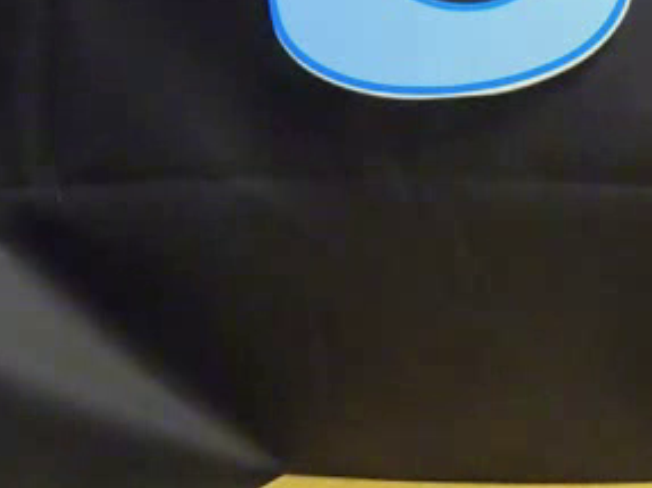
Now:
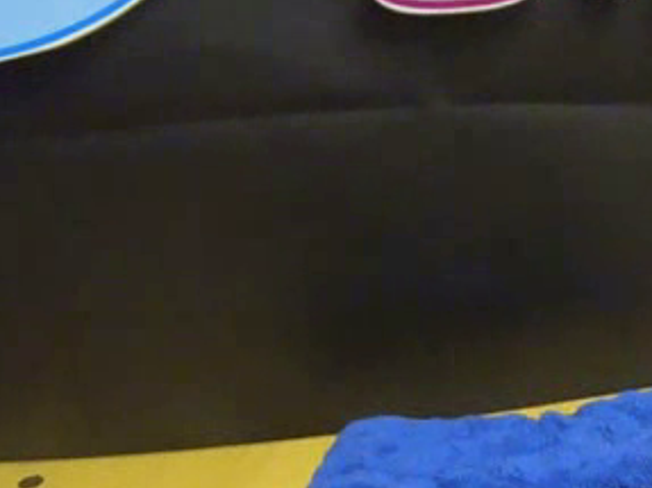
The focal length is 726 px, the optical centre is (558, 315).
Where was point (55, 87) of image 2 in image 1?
[482, 131]
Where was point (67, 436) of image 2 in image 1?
[403, 459]
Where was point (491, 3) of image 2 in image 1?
out of view
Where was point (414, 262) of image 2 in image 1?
out of view
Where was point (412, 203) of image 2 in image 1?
out of view
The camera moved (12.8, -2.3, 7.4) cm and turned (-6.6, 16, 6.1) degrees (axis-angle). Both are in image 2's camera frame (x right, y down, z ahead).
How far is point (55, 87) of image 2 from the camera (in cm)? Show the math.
Same point in image 1: (482, 131)
Lens distortion: too large to triangulate
Depth by eye ≈ 39.3 cm
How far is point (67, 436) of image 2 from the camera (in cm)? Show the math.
Same point in image 1: (403, 459)
Lens distortion: too large to triangulate
Depth by eye ≈ 49.4 cm
